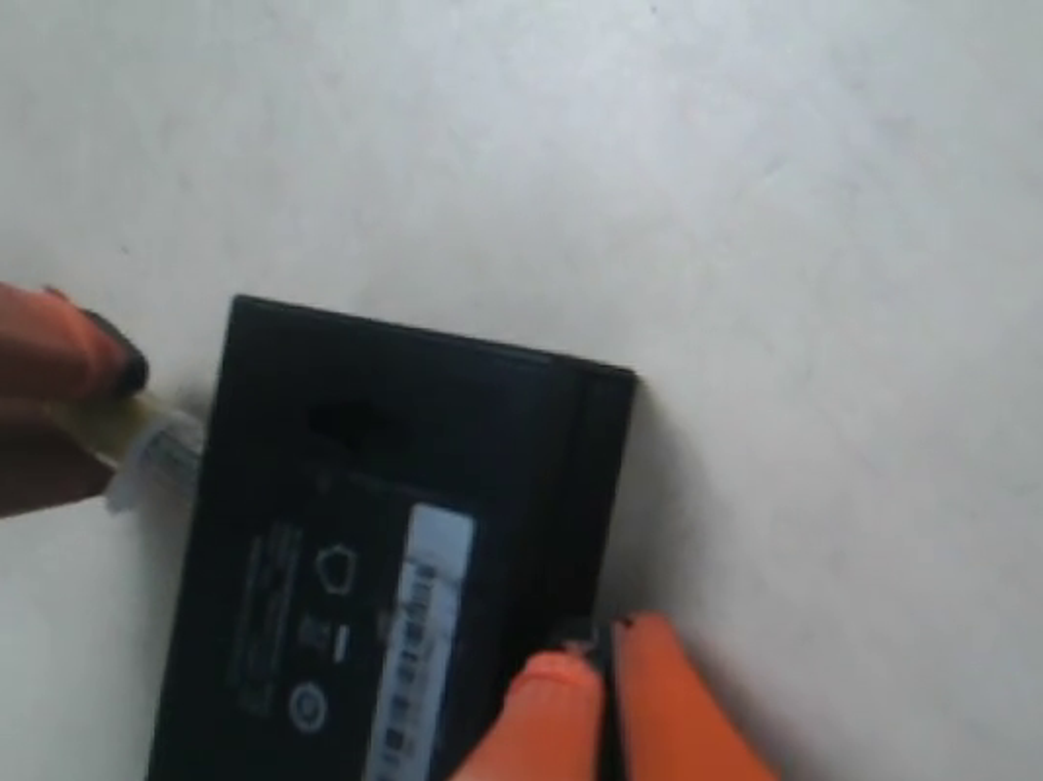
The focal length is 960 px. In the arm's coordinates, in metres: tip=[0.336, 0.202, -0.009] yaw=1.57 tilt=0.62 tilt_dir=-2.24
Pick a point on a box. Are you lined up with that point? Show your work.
Box: pixel (370, 606)
Spot straight below the gripper: (647, 670)
Gap right in the picture ≈ -0.023 m
Gap up in the picture ≈ 0.010 m
Picture right, in the arm's axes = (cos(yaw), sin(yaw)) = (cos(1.57), sin(1.57)) = (0.001, 1.000)
Picture up, in the arm's axes = (-sin(yaw), cos(yaw)) = (-1.000, 0.001)
Move = gap right · picture right + gap up · picture up = -0.023 · (0.001, 1.000) + 0.010 · (-1.000, 0.001) = (-0.010, -0.023) m
Target = tip + move = (0.336, 0.202) + (-0.010, -0.023) = (0.326, 0.179) m
Length of the move = √((-0.010)² + (-0.023)²) = 0.025 m
Lined up (within 0.02 m)? 0.025 ≥ 0.02, so no
